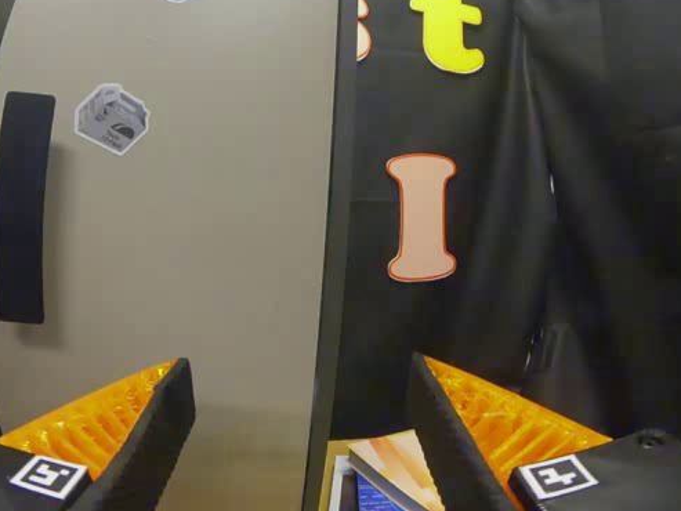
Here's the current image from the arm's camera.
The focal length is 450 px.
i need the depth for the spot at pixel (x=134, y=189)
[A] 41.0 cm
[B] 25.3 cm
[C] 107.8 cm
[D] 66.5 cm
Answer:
[B]
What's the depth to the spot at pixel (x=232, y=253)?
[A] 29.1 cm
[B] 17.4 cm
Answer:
[A]
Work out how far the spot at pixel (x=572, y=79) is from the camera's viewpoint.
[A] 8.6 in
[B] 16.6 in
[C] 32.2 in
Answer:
[C]
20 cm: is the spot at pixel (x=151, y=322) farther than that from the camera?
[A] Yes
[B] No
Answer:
[A]
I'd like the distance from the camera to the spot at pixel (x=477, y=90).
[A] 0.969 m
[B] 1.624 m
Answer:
[A]
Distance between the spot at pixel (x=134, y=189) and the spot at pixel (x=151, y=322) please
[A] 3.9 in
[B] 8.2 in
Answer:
[A]
